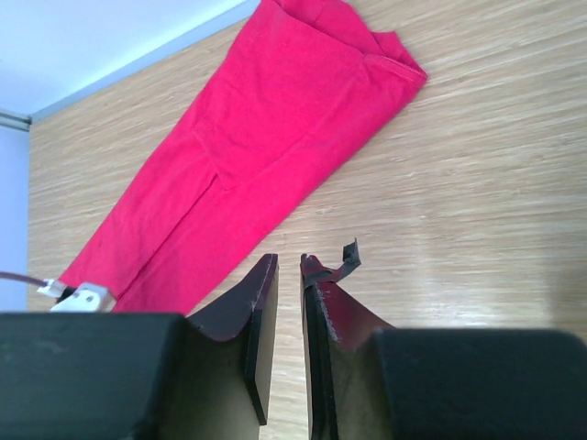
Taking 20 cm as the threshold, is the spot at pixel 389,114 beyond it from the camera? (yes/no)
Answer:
yes
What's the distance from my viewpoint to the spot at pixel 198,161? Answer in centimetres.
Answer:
The camera is 46.8 cm from the spot at pixel 198,161.
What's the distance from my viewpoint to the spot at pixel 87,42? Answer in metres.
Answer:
I'd say 0.530 m.
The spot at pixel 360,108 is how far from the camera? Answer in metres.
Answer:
Roughly 0.352 m from the viewpoint.
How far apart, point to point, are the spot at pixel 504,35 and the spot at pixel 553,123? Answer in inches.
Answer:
roughly 3.5 in
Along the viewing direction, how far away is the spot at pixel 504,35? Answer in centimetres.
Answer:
Depth: 30.5 cm.
